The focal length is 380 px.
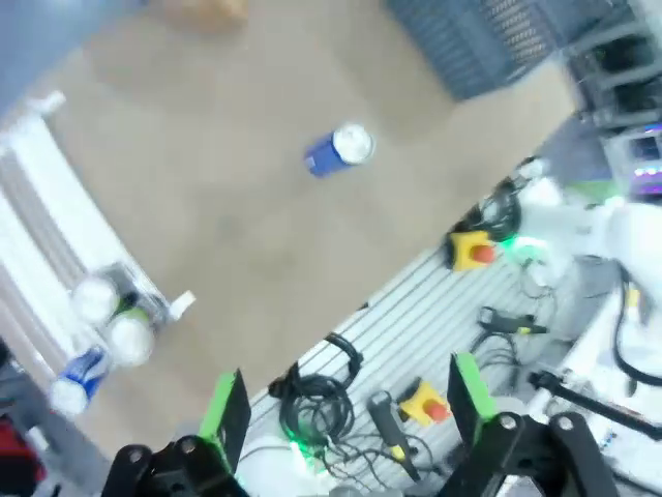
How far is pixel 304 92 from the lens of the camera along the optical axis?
0.523m

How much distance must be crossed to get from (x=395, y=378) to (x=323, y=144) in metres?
0.532

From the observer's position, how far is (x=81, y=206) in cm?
43.8

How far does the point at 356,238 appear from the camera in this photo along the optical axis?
0.572m

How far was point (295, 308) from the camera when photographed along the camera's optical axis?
0.553 m

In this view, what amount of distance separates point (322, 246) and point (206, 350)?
23.0cm

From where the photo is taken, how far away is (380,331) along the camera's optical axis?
29.63 inches

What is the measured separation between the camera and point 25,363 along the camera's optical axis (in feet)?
1.385

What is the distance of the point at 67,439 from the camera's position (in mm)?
1210

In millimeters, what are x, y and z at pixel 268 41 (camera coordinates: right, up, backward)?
(-95, 318, -497)

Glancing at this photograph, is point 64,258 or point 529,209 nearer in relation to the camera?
point 64,258

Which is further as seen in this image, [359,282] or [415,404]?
[415,404]

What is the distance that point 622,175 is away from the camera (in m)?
1.956

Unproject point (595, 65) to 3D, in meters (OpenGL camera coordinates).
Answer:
(1.662, 1.187, -1.732)

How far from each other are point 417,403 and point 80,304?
2.151 feet

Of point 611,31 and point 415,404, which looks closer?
point 415,404

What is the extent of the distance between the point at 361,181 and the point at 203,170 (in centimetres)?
23.5
